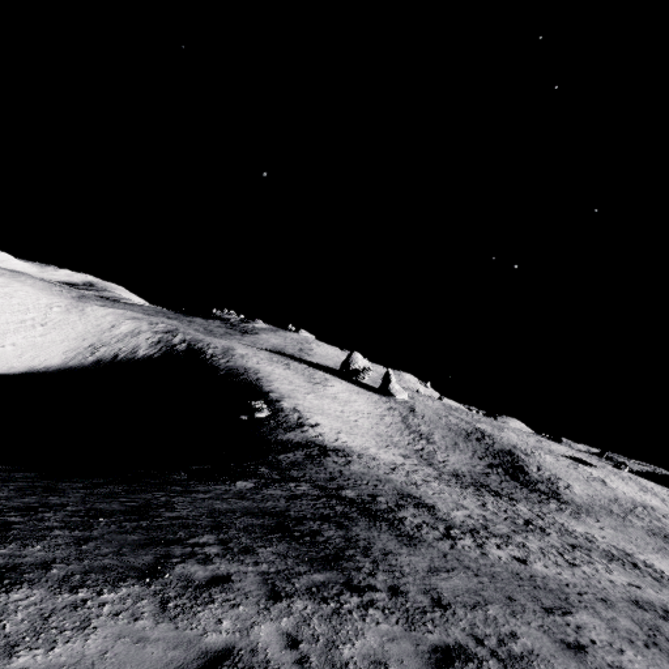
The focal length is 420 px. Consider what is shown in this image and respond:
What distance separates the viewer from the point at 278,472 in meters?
24.6

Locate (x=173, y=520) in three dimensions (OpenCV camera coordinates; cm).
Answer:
(-409, 483, 1061)

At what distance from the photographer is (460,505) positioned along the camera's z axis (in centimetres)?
2889

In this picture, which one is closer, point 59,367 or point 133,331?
point 59,367

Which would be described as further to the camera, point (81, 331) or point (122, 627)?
point (81, 331)

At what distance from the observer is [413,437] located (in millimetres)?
70101

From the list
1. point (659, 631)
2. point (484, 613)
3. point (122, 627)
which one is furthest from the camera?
point (659, 631)

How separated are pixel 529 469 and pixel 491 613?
215 feet

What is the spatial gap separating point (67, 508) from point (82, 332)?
77824 millimetres

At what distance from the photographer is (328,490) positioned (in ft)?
71.4

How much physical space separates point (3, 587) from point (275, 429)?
37.9 metres

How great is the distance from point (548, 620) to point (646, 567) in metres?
26.4

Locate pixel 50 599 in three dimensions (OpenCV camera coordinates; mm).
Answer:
(-3719, 3515, 5471)

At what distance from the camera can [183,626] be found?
5.63 m

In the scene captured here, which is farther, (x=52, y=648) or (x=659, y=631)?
(x=659, y=631)

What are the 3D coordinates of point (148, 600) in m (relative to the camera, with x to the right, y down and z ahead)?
(-2.72, 3.94, 6.03)

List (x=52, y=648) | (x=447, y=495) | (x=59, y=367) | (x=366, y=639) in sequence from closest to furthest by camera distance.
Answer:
1. (x=52, y=648)
2. (x=366, y=639)
3. (x=447, y=495)
4. (x=59, y=367)

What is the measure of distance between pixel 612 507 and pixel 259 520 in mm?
63134

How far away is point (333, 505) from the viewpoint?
60.3 feet

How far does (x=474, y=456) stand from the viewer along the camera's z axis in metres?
67.4

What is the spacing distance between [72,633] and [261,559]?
15.1 feet

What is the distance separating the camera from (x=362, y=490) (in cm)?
2428

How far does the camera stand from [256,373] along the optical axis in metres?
68.9
